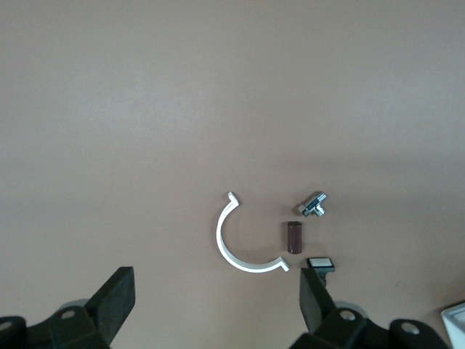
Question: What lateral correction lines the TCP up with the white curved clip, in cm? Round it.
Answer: right by 4 centimetres

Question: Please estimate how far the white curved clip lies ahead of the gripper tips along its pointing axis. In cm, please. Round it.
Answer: ~41 centimetres

